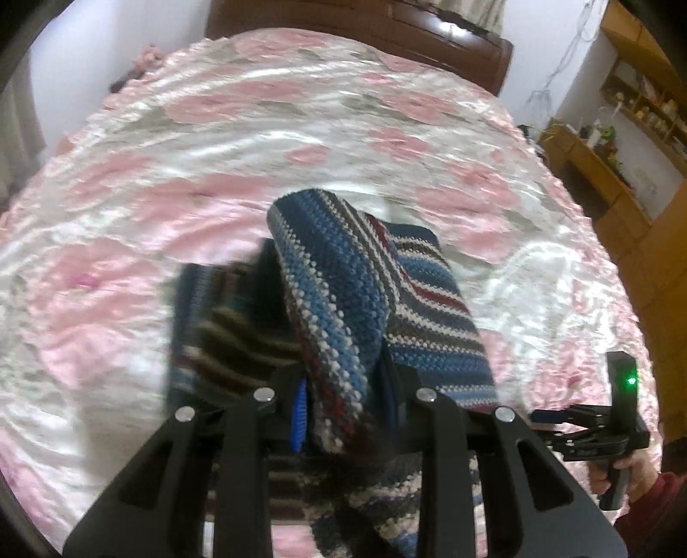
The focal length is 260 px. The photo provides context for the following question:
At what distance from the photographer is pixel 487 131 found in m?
0.784

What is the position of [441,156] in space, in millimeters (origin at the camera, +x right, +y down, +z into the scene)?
(237, -309, 564)

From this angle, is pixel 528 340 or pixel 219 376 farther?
pixel 528 340

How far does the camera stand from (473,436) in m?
0.059

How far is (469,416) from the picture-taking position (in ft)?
0.214

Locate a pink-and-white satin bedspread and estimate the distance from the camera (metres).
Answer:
(241,142), 0.397 metres

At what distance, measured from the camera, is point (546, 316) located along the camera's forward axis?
1.172 ft

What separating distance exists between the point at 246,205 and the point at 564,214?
2.863 feet

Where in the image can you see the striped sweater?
(343, 300)

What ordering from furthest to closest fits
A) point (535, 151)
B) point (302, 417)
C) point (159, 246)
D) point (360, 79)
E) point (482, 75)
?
point (482, 75) > point (535, 151) > point (360, 79) > point (159, 246) > point (302, 417)

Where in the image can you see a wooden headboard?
(386, 38)

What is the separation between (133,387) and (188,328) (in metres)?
0.084

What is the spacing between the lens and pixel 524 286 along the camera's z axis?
389 millimetres

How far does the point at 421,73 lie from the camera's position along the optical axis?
0.900 m

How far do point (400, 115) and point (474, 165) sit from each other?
0.257 m

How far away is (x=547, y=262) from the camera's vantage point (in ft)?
1.412

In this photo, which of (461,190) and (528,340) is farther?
(461,190)

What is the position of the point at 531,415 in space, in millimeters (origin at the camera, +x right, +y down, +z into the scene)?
(249, 177, 252)

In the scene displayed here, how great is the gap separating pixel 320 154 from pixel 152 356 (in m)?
0.411

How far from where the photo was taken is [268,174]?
1.209 feet
